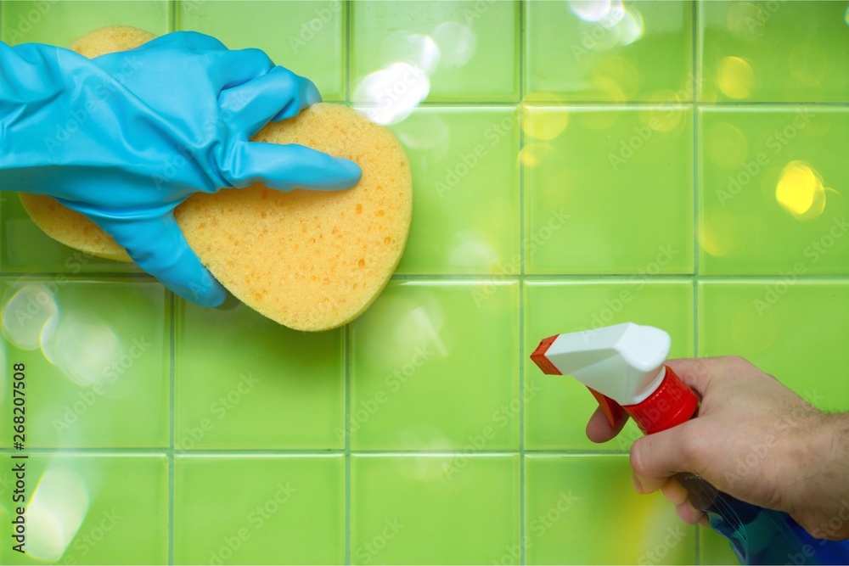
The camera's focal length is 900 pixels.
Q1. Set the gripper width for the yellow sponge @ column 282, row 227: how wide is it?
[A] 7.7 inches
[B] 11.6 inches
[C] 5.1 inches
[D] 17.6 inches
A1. C

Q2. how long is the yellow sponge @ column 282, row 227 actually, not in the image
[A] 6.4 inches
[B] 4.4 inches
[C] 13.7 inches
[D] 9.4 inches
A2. D

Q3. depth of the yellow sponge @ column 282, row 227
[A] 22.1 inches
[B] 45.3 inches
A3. A

